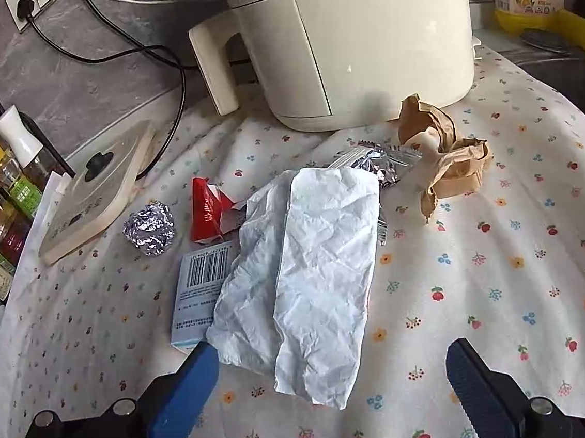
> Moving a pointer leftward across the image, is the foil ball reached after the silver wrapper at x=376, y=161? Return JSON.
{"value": "yes"}
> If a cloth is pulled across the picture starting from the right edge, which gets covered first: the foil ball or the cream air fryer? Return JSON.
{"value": "the cream air fryer"}
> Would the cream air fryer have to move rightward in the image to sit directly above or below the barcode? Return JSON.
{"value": "no"}
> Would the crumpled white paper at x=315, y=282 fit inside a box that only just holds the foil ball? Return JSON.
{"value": "no"}
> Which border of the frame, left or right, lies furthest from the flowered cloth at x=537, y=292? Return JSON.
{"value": "left"}
